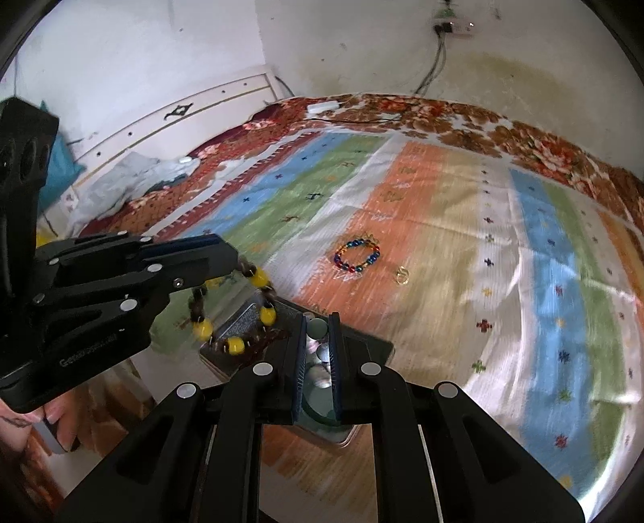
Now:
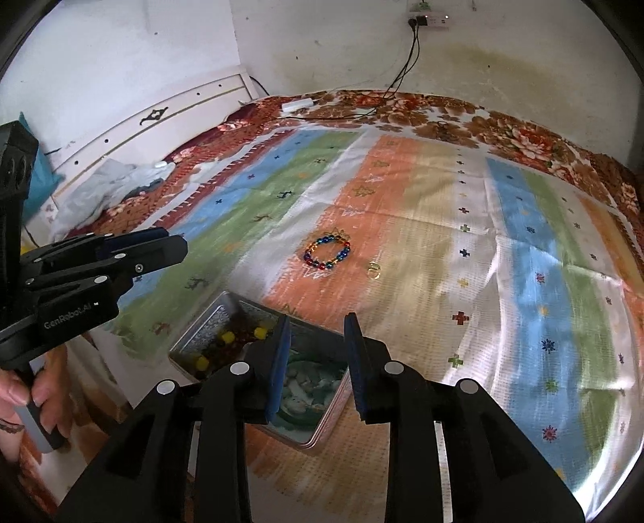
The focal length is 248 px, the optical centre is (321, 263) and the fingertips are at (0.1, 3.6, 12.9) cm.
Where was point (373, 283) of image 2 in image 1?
[401, 288]
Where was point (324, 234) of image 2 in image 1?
[354, 238]
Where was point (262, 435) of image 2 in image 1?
[288, 435]
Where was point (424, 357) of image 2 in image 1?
[449, 362]
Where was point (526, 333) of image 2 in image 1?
[544, 343]
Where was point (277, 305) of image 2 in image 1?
[307, 306]
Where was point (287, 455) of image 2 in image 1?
[312, 454]
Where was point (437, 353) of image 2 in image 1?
[461, 359]
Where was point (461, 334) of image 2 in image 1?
[484, 341]
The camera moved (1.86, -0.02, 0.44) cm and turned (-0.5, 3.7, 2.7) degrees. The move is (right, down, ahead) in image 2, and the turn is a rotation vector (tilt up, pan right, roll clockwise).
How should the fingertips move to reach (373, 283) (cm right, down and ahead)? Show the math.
Same point in image 1: (401, 288)
Lens distortion: too large to triangulate
Depth ≈ 30.0 cm
Right of the camera ≈ 6.5 cm
Down from the camera ≈ 2.4 cm
From the fingertips = (right, down, depth) - fingertips = (6.5, 2.4, 30.0) - (0.1, 3.6, 12.9) = (6.4, -1.2, 17.1) cm
If I closed now, would that point be between the fingertips? no
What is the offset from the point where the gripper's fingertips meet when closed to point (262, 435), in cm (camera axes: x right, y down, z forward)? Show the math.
Same point in image 1: (288, 435)
Lens distortion: too large to triangulate
Depth ≈ 17.9 cm
Right of the camera ≈ -5.3 cm
Down from the camera ≈ 15.4 cm
From the fingertips = (right, down, depth) - fingertips = (-5.3, 15.4, 17.9) - (0.1, 3.6, 12.9) = (-5.4, 11.8, 5.0) cm
If I closed now, would that point be between the fingertips? no
